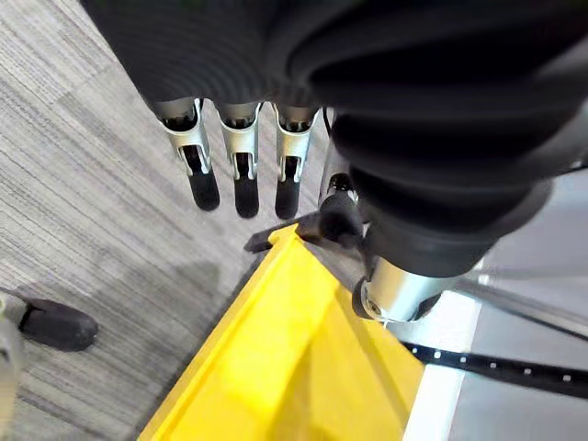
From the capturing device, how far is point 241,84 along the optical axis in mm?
76

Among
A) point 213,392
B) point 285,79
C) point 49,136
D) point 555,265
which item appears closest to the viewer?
point 285,79

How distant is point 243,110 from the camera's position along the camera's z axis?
13.3cm

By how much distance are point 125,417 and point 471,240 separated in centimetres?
64.1

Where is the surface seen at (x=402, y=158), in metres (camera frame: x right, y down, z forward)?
(0.026, -0.018, 0.070)

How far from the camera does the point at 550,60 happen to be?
4.9 centimetres

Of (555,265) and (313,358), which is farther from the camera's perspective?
(555,265)

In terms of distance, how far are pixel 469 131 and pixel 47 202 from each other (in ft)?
2.082

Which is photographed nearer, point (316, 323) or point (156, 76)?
point (156, 76)

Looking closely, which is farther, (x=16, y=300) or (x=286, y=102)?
(x=16, y=300)

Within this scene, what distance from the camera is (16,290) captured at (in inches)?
17.56

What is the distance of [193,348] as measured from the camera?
574mm

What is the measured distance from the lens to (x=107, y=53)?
0.573m

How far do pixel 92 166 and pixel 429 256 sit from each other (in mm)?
621

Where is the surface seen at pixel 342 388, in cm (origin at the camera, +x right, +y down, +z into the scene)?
(6.8, 26.0, 45.9)

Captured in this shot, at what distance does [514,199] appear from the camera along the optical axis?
76 mm

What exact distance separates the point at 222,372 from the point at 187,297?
253 millimetres

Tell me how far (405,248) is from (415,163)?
1.99 inches

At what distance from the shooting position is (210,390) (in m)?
0.362

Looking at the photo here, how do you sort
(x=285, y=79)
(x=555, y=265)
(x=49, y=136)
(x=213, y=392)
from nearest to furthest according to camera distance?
(x=285, y=79), (x=213, y=392), (x=49, y=136), (x=555, y=265)

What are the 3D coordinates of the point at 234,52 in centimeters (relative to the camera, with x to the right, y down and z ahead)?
(-1.5, -4.1, 6.5)

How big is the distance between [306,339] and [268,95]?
0.423 m

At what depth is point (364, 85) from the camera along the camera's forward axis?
0.220ft
